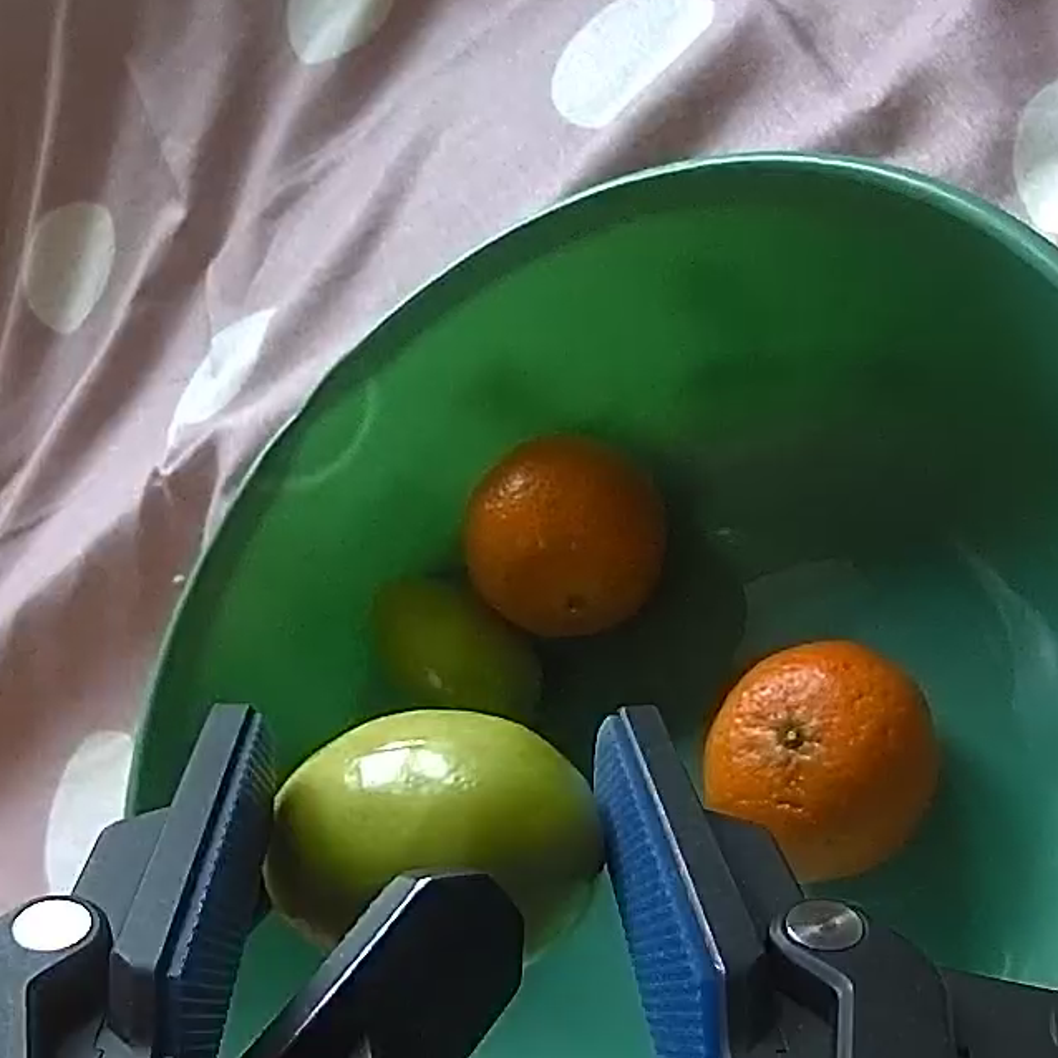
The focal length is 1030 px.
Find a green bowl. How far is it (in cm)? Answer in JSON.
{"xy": [854, 365], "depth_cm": 20.0}
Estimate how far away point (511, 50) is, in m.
0.384
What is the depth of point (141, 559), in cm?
35.4
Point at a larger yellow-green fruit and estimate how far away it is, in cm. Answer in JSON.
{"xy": [420, 796], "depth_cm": 11.2}
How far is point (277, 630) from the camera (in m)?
0.236
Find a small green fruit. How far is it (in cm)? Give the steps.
Position in the image: (455, 652)
Edge pixels: (373, 630), (538, 660)
Apparent size = sqrt((538 - 373)^2 + (660 - 630)^2) = 168 px
Real size: about 4.0 cm
Depth = focal length * real size / apparent size = 1030 * 4.0 / 168 = 24.5 cm
